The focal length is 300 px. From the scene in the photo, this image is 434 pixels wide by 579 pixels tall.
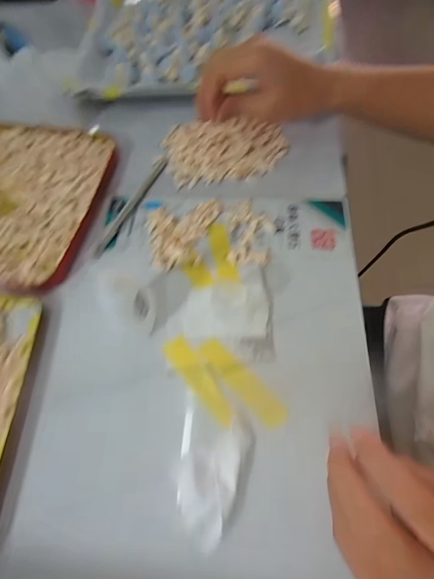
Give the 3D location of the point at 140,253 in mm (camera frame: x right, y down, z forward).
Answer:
(-76, -35, 296)

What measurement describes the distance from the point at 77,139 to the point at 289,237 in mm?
269

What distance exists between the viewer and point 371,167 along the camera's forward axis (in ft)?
1.284

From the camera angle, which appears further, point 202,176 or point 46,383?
point 202,176

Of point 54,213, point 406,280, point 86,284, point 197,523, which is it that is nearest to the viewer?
point 197,523

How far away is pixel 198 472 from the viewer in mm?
208

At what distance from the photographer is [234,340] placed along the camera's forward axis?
247mm

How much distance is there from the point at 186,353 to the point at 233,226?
0.137 metres

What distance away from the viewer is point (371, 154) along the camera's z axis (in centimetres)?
37.7

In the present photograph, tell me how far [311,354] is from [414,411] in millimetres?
138

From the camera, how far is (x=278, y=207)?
0.309 meters

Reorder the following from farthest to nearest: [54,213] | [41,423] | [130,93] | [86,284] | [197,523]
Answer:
[130,93] > [54,213] > [86,284] > [41,423] > [197,523]

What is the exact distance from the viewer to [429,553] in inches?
5.02

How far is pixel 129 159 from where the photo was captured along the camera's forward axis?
348 mm

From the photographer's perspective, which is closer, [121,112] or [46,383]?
[46,383]

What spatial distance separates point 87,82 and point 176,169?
17.8 cm

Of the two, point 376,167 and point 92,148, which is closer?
point 92,148

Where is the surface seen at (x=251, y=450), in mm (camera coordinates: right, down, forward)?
(24, 115, 213)

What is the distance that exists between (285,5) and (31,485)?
635 mm

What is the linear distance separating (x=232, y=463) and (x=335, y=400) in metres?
0.088

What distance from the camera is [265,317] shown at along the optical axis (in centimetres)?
25.5

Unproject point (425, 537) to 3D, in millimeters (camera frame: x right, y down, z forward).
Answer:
(90, 107, 128)

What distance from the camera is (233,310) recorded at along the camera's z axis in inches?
10.10
